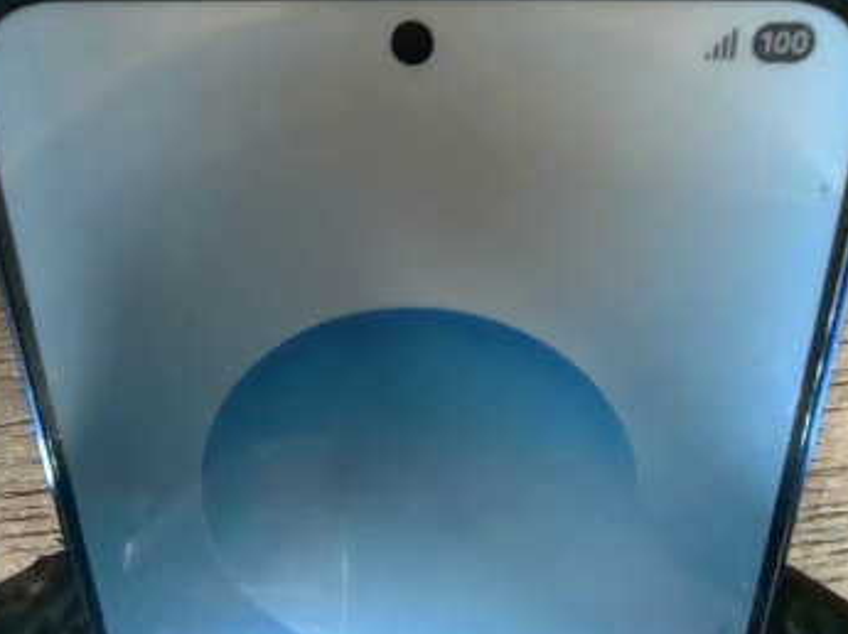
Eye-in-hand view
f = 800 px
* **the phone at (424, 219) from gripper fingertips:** 5.1 cm
